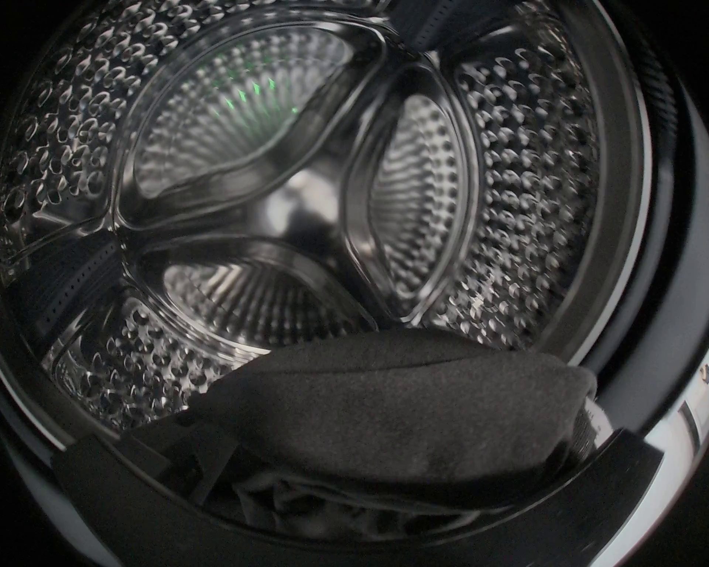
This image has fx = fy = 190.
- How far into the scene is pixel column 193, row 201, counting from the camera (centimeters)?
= 15.2
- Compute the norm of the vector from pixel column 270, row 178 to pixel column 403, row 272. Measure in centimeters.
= 22.1
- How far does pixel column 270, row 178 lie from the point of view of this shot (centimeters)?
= 13.9
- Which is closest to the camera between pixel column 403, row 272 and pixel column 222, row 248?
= pixel column 222, row 248
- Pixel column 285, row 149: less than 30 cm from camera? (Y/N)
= Y
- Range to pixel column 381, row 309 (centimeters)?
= 29.6
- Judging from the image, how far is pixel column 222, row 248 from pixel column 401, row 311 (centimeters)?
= 27.1
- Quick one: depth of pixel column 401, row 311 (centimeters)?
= 31.5
